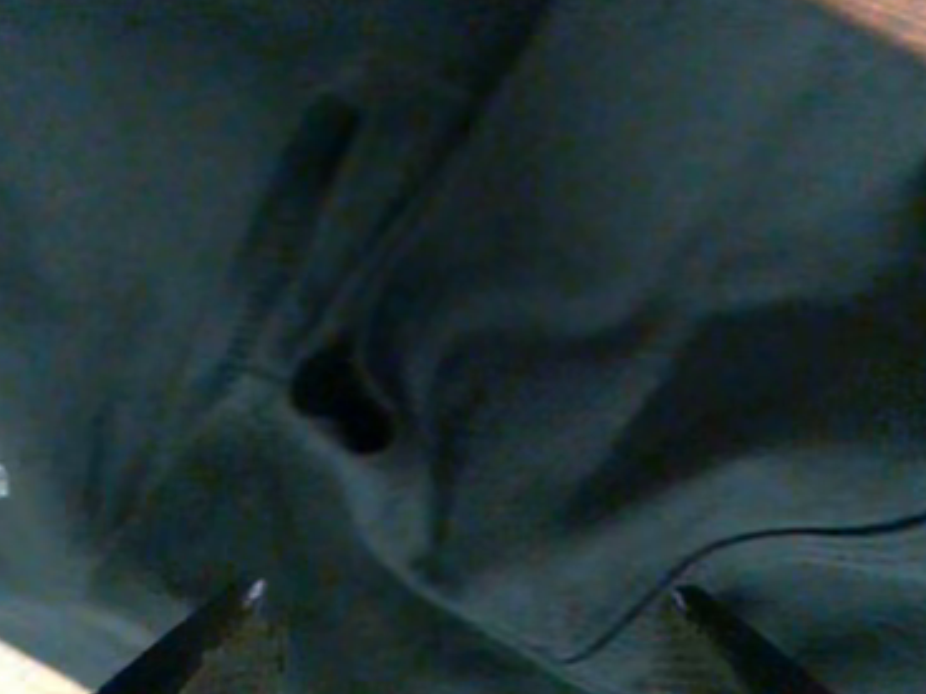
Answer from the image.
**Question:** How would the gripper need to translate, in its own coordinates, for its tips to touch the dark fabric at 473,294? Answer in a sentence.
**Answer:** The hand-frame displacement from the fingertips to the dark fabric at 473,294 is 2 millimetres right, 7 millimetres up and 85 millimetres forward.

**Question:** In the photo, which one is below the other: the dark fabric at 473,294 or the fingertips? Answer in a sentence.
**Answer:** In the photo, the fingertips are below the dark fabric at 473,294.

